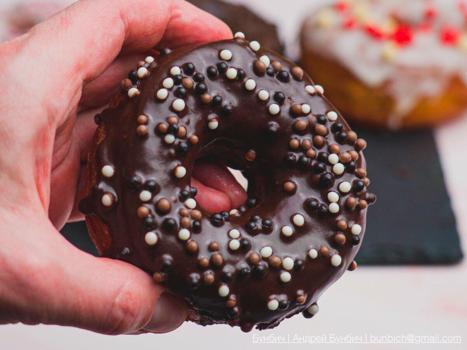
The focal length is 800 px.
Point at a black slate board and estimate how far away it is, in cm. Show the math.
Pixel: (397, 205)
Edge pixels: (64, 233), (448, 200)
Span in the image = sqrt((448 - 64)^2 + (233 - 200)^2) = 385 px
Actual span: about 20.0 cm
Distance = focal length * actual span / span in the image = 800 * 20.0 / 385 = 41.6 cm
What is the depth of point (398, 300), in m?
0.384
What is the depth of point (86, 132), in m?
0.274
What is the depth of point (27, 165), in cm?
21.1
